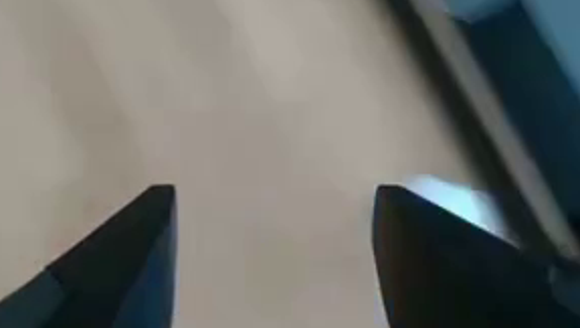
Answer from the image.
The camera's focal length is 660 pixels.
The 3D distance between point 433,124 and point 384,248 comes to 38.4 centimetres.
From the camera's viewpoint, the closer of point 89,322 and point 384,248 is point 89,322.
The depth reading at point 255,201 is 45.0 centimetres.
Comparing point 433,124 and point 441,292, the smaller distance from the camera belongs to point 441,292.
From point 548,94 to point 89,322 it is 47.9 centimetres.
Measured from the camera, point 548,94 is 49.1 centimetres away.
